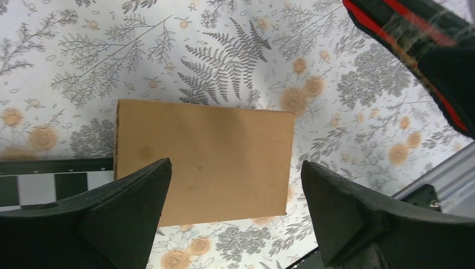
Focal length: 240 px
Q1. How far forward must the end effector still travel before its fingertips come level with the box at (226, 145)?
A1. 7.0 cm from the fingertips.

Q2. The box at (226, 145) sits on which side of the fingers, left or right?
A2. left

